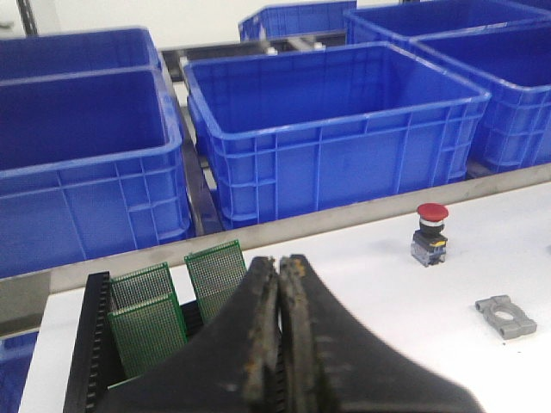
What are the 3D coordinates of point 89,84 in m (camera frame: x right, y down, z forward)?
(-0.321, -0.177, 0.734)

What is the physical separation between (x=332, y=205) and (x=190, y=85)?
0.980 ft

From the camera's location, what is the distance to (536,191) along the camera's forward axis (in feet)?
2.39

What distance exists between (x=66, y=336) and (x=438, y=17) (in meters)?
1.22

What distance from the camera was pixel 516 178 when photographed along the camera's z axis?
73.6 centimetres

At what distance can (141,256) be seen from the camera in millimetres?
575

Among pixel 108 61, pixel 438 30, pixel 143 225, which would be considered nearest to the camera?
pixel 143 225

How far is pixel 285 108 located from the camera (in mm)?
872

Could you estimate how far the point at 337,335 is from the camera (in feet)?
0.24

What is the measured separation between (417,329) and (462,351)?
0.05m

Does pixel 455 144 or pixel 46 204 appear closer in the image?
pixel 46 204

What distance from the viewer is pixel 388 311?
0.49 meters

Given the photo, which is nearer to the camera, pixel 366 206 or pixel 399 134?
pixel 399 134

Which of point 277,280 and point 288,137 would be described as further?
point 288,137

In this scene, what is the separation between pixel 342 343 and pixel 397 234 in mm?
590

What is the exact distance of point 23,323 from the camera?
56.4cm

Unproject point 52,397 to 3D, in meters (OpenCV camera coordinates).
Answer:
(-0.216, 0.203, 0.410)

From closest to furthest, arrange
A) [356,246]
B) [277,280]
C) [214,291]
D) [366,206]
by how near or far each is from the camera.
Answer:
1. [277,280]
2. [214,291]
3. [356,246]
4. [366,206]

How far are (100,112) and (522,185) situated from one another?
0.76 meters

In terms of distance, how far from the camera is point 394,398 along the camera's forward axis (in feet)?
0.17

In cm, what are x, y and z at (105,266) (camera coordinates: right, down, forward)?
(-22.7, 10.5, 56.5)

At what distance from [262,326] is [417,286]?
489 millimetres

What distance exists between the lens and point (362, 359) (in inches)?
2.57
